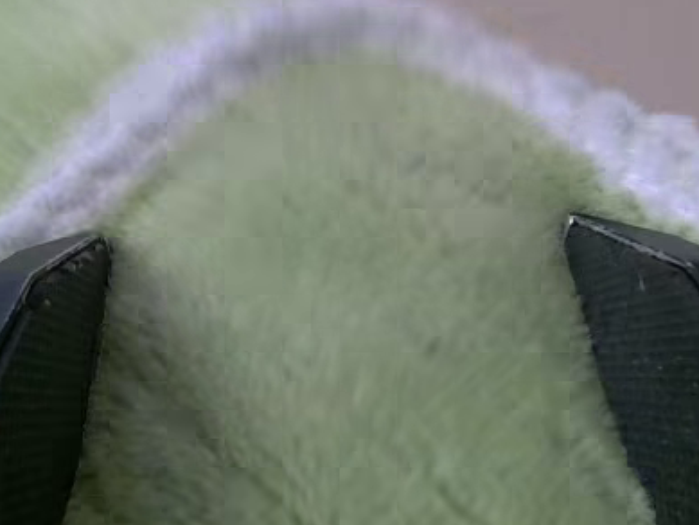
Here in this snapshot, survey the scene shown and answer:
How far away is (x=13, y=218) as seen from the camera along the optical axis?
100 millimetres

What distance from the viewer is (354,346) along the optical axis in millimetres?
92

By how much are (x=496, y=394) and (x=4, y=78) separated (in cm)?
9.3

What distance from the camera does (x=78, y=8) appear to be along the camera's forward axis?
0.124 metres

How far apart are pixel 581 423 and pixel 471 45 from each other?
2.46 inches

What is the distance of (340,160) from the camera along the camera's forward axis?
0.104 metres

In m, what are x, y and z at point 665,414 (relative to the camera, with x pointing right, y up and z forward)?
(0.033, -0.016, 0.080)

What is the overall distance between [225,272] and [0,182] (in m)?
0.040

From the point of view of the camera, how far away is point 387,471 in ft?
0.278

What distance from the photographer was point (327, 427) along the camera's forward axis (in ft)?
0.284

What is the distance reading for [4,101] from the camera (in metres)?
0.112

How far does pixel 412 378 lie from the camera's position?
9.0 centimetres

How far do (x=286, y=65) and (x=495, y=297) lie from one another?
0.048 metres

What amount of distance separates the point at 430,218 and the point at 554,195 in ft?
0.060

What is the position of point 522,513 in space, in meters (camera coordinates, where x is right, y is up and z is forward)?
(0.019, -0.028, 0.084)

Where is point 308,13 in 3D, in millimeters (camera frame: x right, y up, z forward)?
(-7, 42, 117)

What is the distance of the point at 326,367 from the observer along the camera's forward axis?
90 millimetres

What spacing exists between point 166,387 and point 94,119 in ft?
0.151
